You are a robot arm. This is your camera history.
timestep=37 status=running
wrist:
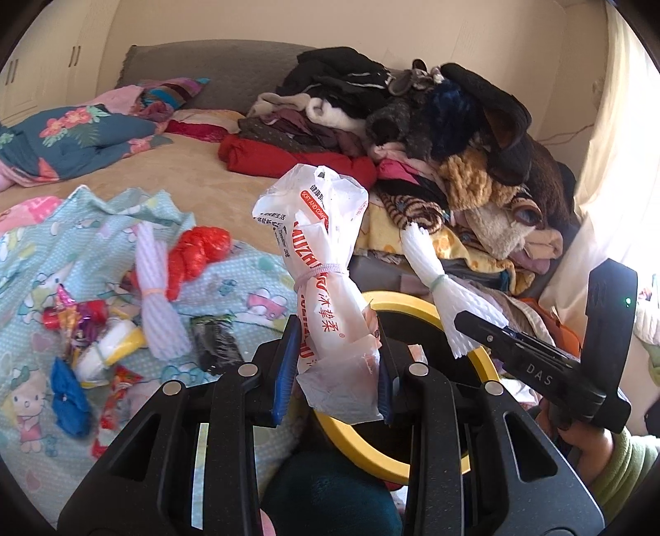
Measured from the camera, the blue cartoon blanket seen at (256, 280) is 33.5 cm away.
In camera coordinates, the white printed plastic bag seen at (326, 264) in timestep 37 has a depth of 13.4 cm.
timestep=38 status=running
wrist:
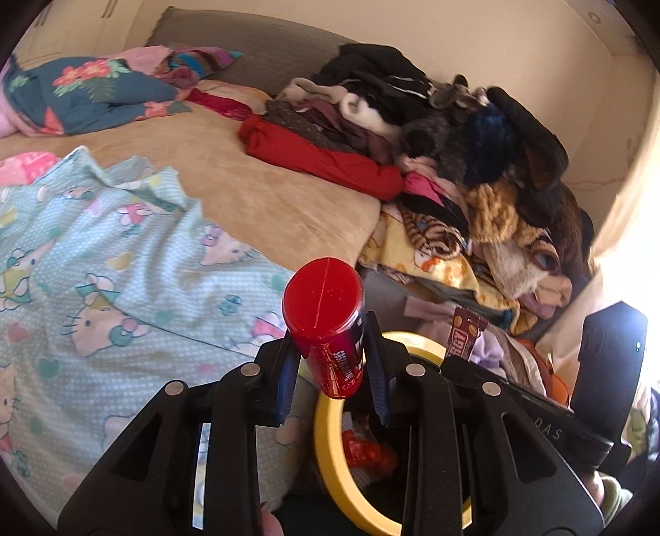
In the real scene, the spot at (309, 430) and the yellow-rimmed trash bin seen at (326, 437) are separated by 5.5 cm, point to point.
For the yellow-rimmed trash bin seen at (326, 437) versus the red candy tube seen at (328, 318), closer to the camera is the red candy tube.
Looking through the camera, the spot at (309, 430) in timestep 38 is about 21.7 cm away.
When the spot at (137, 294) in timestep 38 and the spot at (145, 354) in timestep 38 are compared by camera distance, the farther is the spot at (137, 294) in timestep 38.
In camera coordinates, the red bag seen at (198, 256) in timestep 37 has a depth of 29.5 cm.
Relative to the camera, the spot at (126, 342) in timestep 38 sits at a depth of 17.1 cm.
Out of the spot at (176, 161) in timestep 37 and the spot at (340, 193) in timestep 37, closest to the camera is the spot at (340, 193) in timestep 37.
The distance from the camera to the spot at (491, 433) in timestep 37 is 4.7 cm.
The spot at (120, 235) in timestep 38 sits 24.1 cm from the camera.
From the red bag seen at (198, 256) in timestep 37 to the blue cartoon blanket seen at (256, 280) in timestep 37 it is 8.6 cm.
